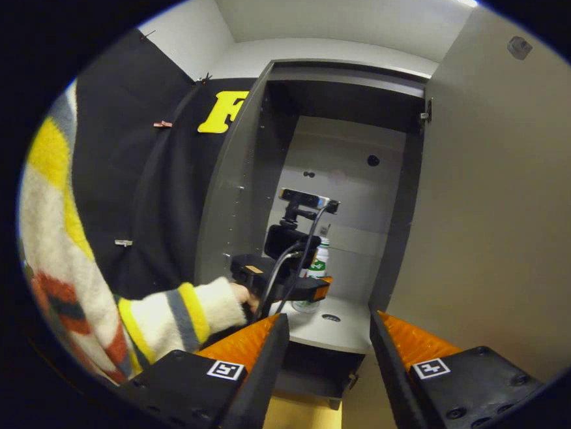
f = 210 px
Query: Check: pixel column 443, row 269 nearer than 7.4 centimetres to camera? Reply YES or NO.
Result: NO
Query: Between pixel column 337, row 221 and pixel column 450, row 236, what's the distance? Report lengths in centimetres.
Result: 38.8 centimetres
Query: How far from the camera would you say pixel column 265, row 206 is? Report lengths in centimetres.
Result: 56.6 centimetres
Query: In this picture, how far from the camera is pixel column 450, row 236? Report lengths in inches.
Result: 6.3 inches
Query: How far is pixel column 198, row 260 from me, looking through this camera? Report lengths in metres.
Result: 0.340 metres
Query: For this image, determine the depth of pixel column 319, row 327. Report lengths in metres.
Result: 0.353 metres
